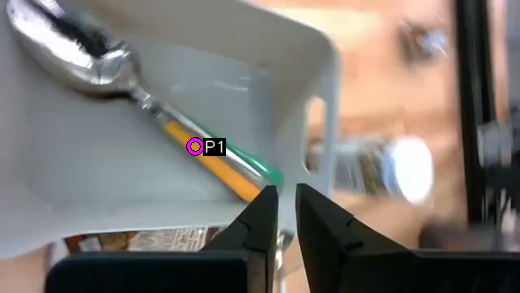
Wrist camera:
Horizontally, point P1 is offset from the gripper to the left.
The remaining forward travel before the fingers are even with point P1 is 0.084 m.
